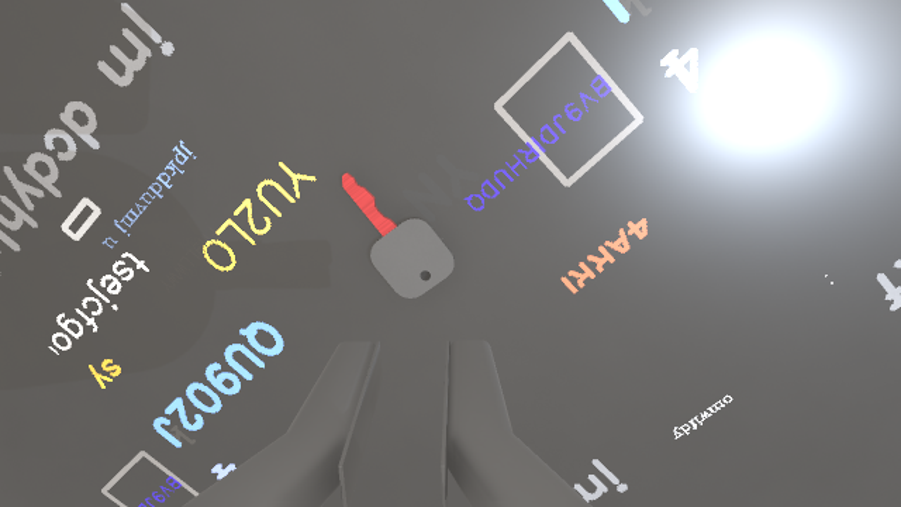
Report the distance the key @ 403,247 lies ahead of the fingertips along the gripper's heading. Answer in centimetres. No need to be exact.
8 cm.
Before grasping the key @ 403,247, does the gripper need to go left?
Yep.
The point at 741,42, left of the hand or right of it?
I'd say right.
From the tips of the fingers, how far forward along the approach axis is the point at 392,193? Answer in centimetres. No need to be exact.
Something like 9 cm.
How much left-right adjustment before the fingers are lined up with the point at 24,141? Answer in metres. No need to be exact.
My estimate is 0.15 m left.
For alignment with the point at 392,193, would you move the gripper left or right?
The answer is left.
